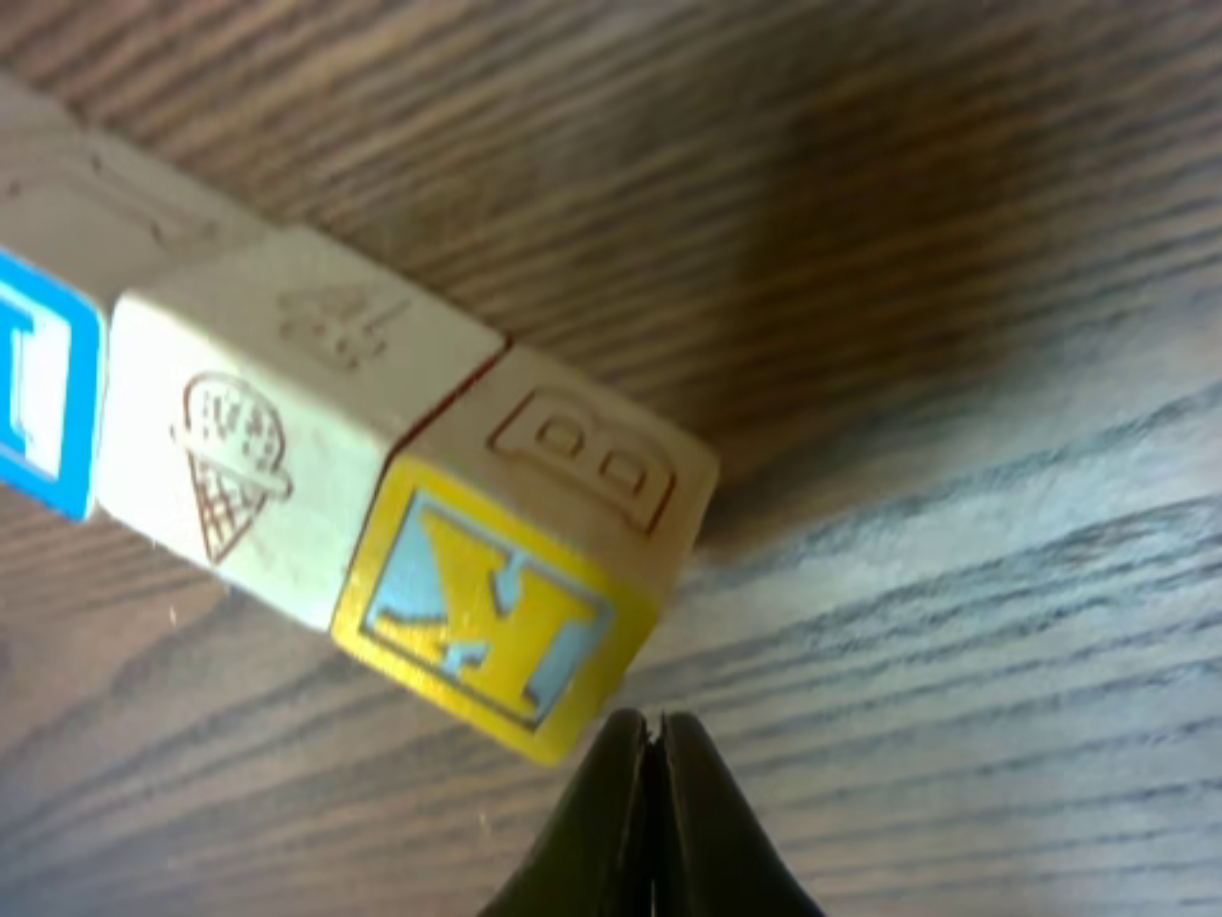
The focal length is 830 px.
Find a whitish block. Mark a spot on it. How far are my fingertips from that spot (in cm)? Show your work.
Where the fingertips would meet: pixel (648, 758), depth ≈ 9.5 cm
Whitish block: pixel (291, 355), depth ≈ 8.5 cm
Forward = object depth - fingertip depth = 8.5 - 9.5 = -1.0 cm
Right of the fingertips ≈ -3.7 cm
Down from the fingertips ≈ -4.5 cm
Distance = √(forward² + right² + down²) = √((-1.0)² + (-3.7)² + (-4.5)²) = 5.9 cm
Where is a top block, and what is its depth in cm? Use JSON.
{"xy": [3, 233], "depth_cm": 8.4}
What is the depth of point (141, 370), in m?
0.08
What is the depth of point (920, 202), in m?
0.09
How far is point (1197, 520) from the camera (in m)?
0.09
